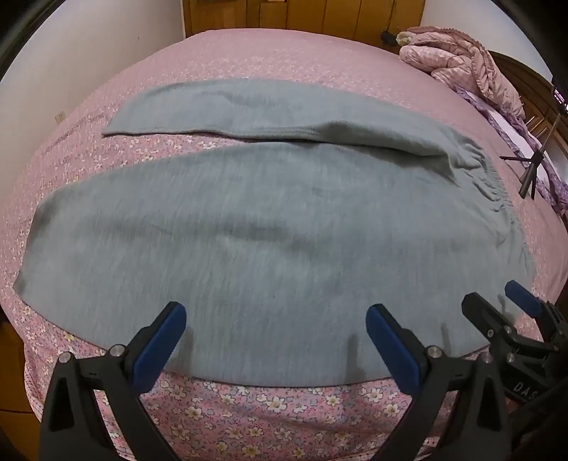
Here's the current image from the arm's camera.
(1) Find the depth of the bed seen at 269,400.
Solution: Somewhere near 96 mm.
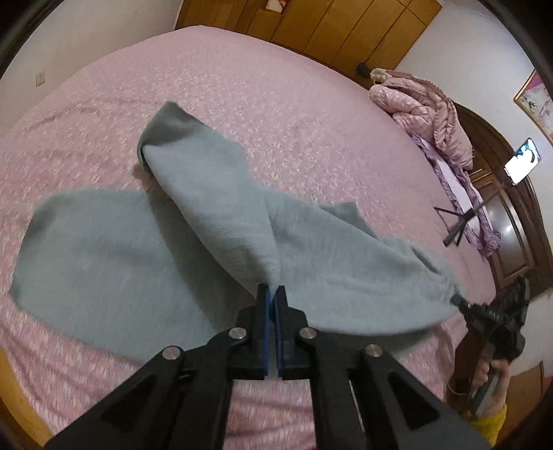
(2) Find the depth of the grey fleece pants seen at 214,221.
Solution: Somewhere near 157 mm.
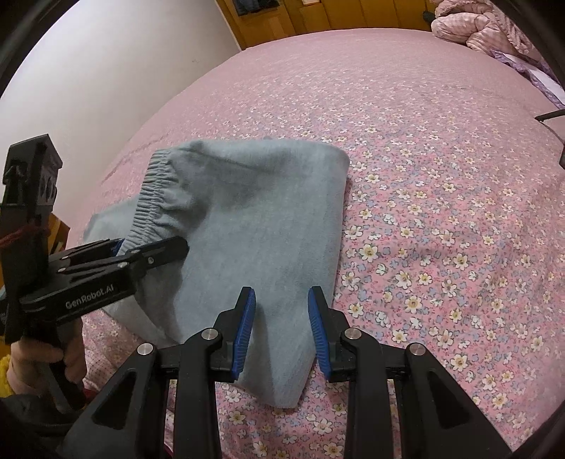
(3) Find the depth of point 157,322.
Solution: Somewhere near 134 mm.
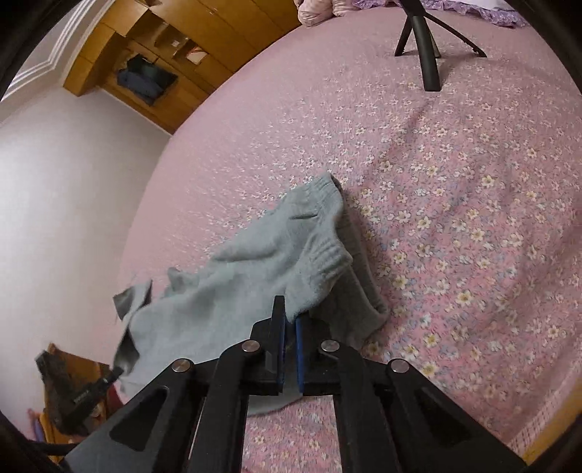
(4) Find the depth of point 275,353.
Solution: Somewhere near 77 mm.
